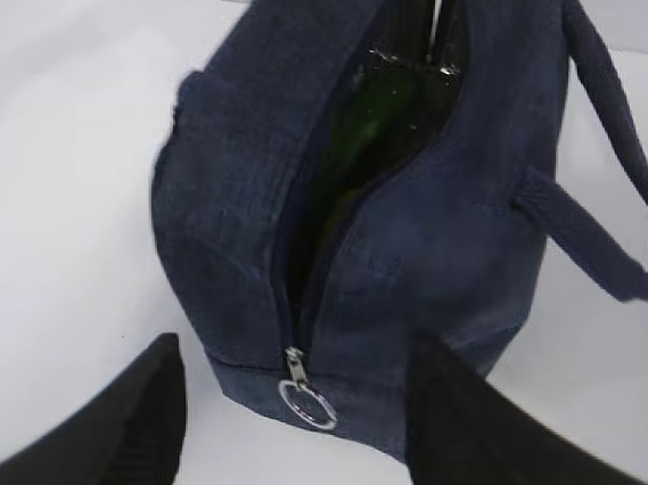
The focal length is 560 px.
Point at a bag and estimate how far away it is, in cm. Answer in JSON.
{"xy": [434, 249], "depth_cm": 17.8}
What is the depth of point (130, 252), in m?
0.42
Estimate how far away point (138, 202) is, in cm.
44.8
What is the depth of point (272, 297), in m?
0.20
